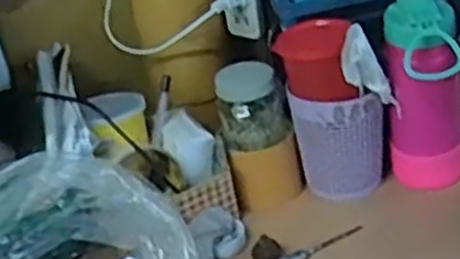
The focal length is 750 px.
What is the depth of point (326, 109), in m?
0.718
